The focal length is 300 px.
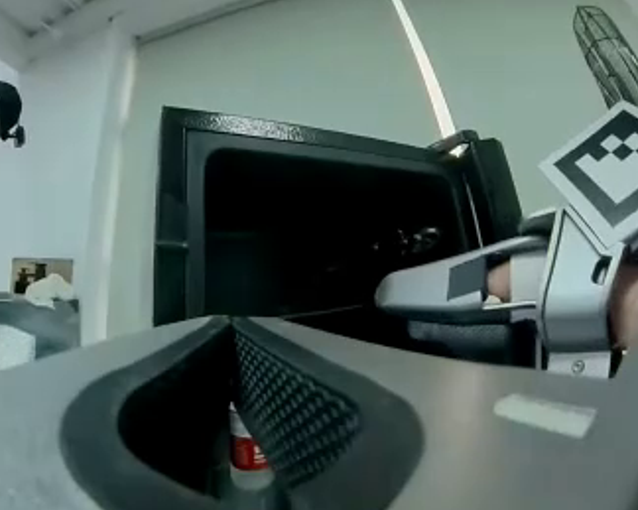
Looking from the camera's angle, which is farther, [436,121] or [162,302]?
[436,121]

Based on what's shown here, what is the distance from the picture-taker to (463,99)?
1.317m

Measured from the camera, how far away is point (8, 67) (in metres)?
1.368

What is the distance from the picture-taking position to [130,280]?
134.3 centimetres

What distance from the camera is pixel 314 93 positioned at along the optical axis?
4.450 feet

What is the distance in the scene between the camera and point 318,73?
136.0 cm

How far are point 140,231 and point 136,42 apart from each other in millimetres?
1426

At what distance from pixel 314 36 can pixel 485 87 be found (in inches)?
36.87

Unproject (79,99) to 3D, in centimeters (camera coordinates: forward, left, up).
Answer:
(126.5, 146.1, 92.5)

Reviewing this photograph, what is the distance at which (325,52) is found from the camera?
1.365 metres

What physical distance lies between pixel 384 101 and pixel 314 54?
0.467 meters

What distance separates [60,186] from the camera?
4.039 ft

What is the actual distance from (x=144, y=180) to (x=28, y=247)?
33.76 inches

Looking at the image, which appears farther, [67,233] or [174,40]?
[174,40]

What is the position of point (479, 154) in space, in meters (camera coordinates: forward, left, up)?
(0.352, -0.202, 0.111)

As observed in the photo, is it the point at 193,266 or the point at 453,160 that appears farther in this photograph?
the point at 453,160

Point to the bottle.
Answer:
(241,447)

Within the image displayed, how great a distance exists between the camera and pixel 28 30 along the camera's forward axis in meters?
1.168
